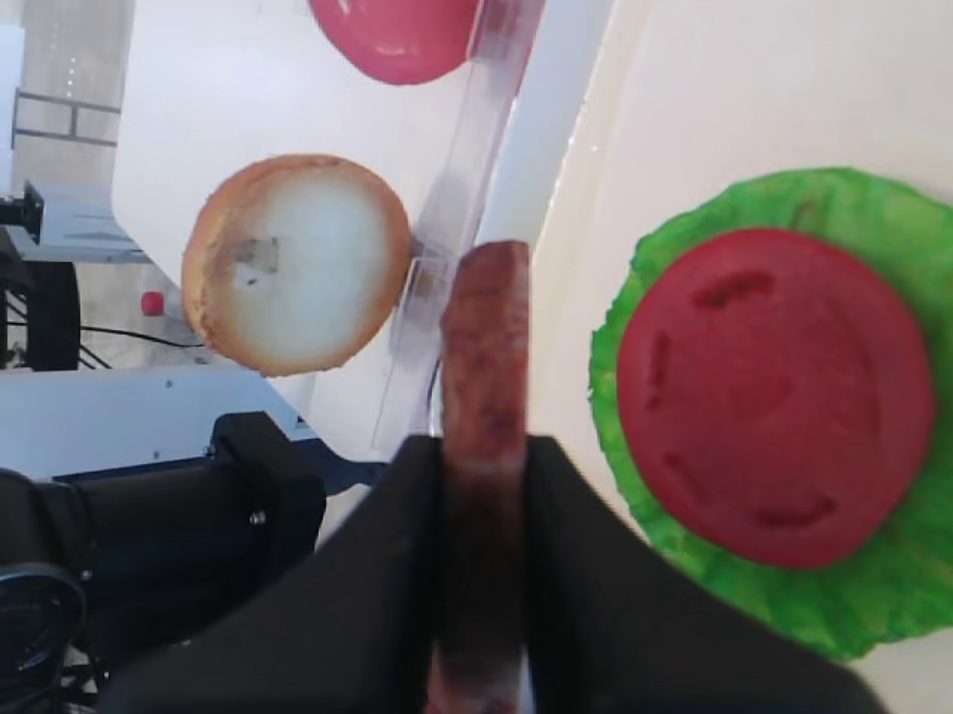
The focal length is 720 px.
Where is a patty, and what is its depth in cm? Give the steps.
Pixel: (486, 335)
Opposite edges: (446, 476), (523, 479)
Apparent span = √((523 - 446)² + (479 - 476)²) = 77 px
True span ≈ 1.1 cm
Distance from the camera = focal length · true span / apparent span = 720 · 1.1 / 77 = 10.3 cm
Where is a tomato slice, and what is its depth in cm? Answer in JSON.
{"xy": [767, 394], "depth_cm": 18.3}
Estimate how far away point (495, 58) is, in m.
0.265
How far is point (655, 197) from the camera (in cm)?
24.2
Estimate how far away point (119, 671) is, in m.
0.398
